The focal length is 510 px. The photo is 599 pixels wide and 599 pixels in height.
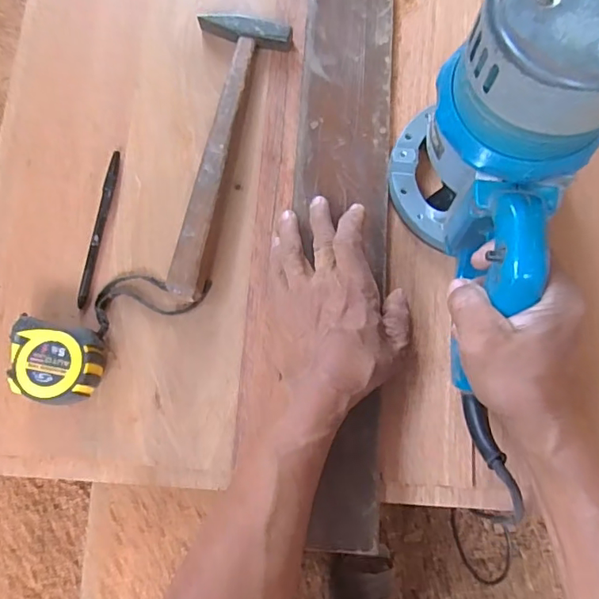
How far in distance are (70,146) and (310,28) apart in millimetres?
258

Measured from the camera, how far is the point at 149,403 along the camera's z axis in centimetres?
43.5

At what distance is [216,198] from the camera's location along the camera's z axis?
449 mm

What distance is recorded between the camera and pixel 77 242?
0.468 metres

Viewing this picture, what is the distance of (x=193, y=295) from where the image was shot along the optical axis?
17.08 inches

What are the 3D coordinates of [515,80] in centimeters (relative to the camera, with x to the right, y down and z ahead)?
(11.6, -11.8, 27.6)

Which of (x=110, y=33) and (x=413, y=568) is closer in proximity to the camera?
(x=110, y=33)

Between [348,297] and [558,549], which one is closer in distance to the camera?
[558,549]

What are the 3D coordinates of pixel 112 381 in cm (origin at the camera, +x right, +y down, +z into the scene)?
(-16.0, 7.0, 44.0)

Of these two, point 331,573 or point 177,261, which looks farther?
point 331,573

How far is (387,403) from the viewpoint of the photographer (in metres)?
0.435

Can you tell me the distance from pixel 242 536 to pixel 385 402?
0.563 feet

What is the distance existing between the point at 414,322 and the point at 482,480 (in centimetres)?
14.0

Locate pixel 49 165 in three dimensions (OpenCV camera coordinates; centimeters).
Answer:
(-23.8, -12.8, 48.7)

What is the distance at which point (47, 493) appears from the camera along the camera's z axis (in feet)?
1.705

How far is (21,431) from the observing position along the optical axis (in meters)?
0.436

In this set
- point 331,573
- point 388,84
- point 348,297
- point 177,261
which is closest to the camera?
point 348,297

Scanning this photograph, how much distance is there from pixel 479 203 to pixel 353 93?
0.196 meters

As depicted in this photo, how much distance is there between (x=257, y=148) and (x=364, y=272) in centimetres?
17.6

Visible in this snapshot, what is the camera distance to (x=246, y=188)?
47.7 cm

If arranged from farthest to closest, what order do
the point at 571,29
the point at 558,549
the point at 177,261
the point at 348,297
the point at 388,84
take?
the point at 388,84, the point at 177,261, the point at 348,297, the point at 558,549, the point at 571,29

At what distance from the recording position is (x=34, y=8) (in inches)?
20.76

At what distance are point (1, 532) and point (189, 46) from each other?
20.67 inches
